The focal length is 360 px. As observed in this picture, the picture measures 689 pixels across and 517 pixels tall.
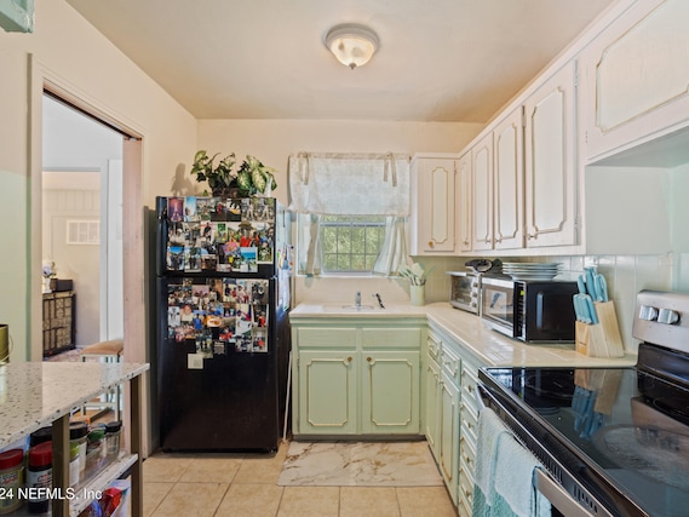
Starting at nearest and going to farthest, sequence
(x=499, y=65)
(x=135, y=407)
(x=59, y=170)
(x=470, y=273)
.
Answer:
(x=135, y=407) → (x=499, y=65) → (x=470, y=273) → (x=59, y=170)

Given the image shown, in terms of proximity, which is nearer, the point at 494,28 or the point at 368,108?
the point at 494,28

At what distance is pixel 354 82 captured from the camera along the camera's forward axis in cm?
235

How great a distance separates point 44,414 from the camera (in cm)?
84

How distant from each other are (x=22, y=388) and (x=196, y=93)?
2.21 metres

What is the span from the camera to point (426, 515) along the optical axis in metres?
1.80

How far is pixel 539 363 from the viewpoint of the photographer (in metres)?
1.31

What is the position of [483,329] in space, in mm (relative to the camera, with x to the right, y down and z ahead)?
(763, 390, 1923)

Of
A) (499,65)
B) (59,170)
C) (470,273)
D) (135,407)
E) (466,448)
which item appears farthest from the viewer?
(59,170)

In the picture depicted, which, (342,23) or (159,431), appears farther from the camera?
(159,431)

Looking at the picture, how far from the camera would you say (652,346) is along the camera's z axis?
3.77 feet

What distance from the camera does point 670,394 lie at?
3.37ft

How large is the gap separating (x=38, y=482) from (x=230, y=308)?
1.35 meters

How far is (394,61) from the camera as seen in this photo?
2.07m

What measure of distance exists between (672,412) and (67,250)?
21.6ft

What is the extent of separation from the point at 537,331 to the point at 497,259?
0.93m

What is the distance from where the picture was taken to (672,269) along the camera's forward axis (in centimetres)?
122

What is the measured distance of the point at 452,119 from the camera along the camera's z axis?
295cm

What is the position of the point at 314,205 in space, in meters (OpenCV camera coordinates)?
(-0.25, -0.45, 3.03)

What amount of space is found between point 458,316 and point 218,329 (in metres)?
1.54

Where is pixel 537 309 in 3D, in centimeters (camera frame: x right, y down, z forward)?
(87, 23, 159)

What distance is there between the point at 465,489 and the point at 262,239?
1706 mm

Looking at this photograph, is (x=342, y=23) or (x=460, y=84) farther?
(x=460, y=84)
